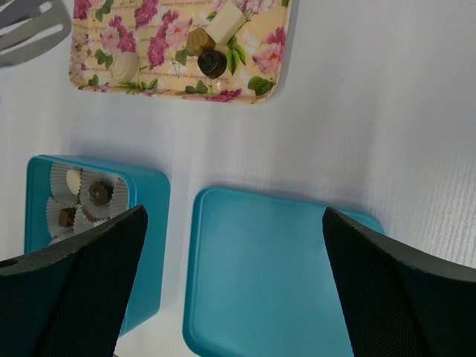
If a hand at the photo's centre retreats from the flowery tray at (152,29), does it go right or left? right
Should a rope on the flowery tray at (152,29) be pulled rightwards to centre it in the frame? yes
